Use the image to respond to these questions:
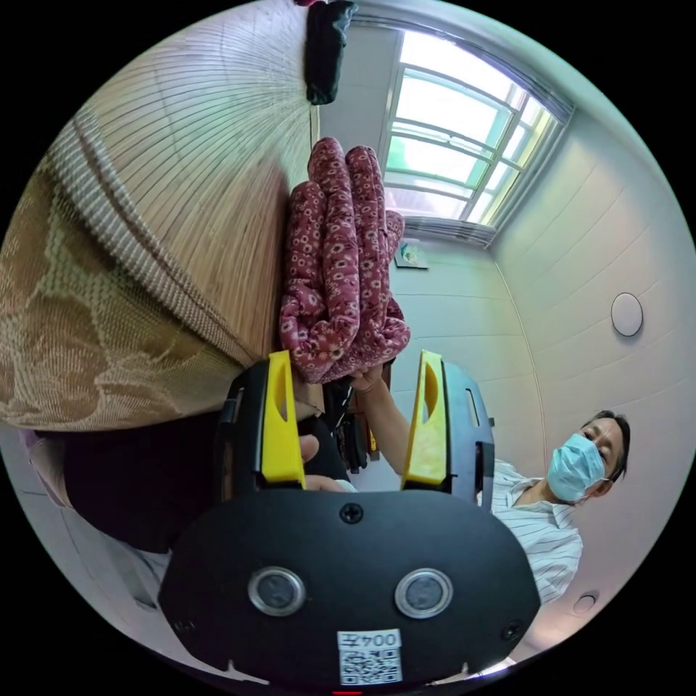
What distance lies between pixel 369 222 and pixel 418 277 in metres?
2.494

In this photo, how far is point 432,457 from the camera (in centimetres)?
6.6

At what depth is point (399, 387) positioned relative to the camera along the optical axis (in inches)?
79.57

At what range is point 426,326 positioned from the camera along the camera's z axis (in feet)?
7.303

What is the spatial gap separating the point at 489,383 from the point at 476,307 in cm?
97.8

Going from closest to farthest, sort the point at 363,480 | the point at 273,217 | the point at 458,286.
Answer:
the point at 273,217 → the point at 363,480 → the point at 458,286

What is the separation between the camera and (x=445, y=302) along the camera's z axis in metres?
2.326

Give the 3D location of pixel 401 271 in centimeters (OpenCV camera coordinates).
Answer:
(64.3, -107.3, 244.1)

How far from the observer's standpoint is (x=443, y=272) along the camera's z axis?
246.2cm

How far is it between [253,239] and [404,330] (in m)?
0.194

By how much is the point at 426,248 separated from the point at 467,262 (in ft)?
2.142

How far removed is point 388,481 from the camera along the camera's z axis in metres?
1.689

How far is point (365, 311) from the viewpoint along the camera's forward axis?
23.3 centimetres

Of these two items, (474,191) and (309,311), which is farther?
(474,191)

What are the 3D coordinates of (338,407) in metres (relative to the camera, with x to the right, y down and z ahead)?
(-0.068, 0.277, 1.091)

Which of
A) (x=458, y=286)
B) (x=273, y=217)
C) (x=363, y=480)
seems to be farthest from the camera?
(x=458, y=286)

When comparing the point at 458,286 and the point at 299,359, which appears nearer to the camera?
the point at 299,359

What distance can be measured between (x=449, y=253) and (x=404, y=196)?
103.8 centimetres

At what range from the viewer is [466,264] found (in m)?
2.543

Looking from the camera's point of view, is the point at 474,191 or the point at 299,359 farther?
the point at 474,191

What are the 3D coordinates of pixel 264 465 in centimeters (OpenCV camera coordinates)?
(-3.1, 3.9, 6.4)

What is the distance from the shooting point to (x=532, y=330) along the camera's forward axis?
214.3 cm

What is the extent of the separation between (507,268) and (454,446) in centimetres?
356.4
